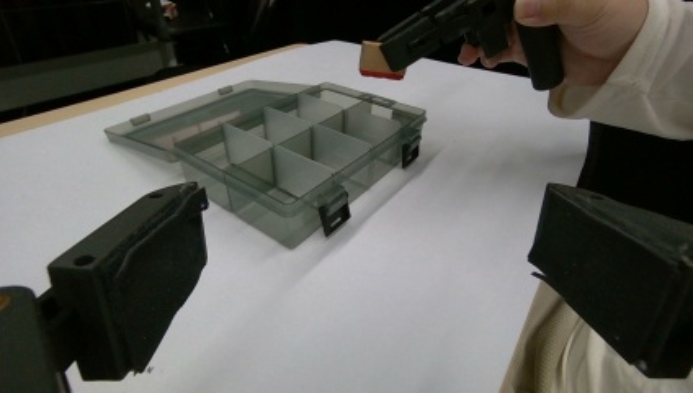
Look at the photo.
[request] depth of pixel (147, 23)
[reply] 1584 mm
[request] From where this photo was taken, how far away is the block?
[reply] 269 mm
